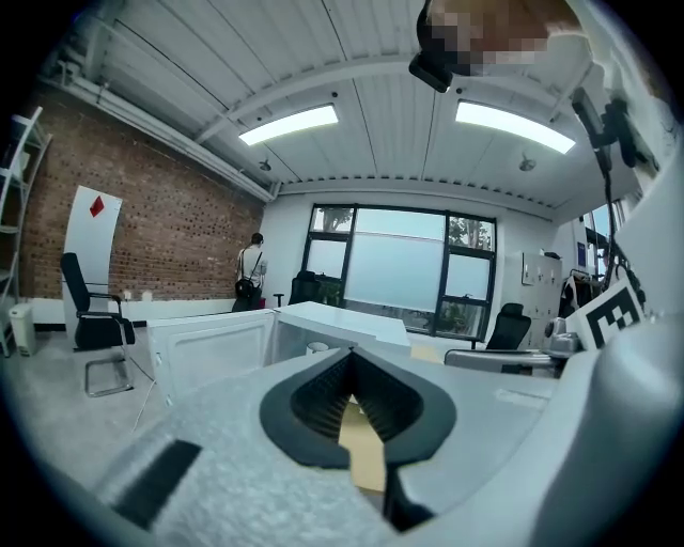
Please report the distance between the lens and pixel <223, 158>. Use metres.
2.043 metres.
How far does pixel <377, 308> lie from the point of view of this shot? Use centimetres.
271.9 centimetres.
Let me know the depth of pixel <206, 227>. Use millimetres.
2141 millimetres.
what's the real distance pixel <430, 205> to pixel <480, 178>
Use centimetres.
90.0 centimetres.
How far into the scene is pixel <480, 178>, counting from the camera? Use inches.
68.3 inches.
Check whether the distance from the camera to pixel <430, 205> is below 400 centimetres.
Yes.
